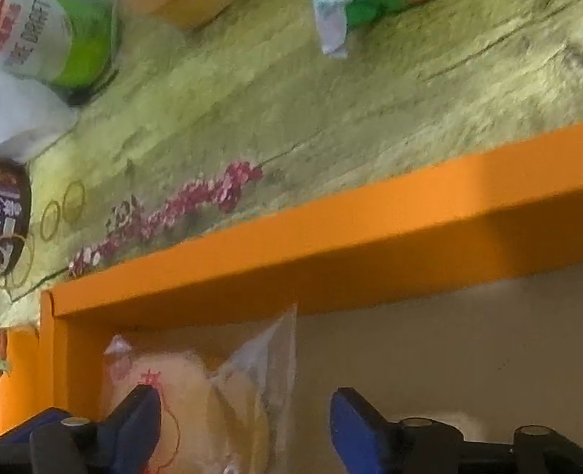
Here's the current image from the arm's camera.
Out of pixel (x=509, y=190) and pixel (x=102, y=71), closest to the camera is pixel (x=509, y=190).
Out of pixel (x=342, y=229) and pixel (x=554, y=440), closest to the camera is pixel (x=554, y=440).
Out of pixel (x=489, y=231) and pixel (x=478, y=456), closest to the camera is pixel (x=478, y=456).
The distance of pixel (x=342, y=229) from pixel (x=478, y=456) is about 7.2 cm.
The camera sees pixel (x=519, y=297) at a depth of 15.6 cm.
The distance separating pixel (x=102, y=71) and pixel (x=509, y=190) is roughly 31.4 cm.
